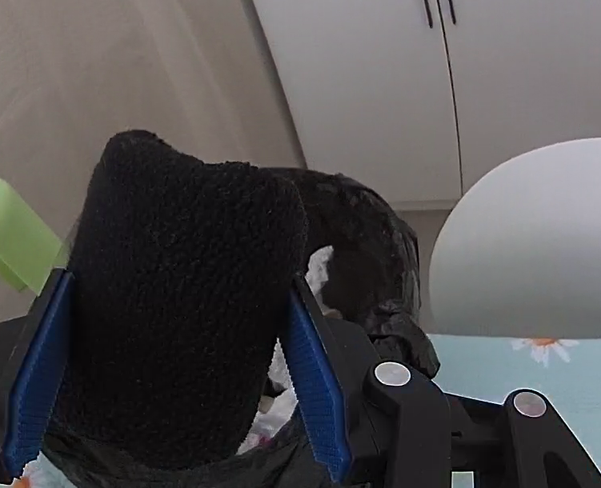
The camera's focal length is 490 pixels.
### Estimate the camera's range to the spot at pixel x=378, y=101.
The depth is 53.3 inches.

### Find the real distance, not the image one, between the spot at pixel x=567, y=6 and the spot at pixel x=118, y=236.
50.2 inches

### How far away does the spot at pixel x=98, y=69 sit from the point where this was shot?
Roughly 29.0 inches.

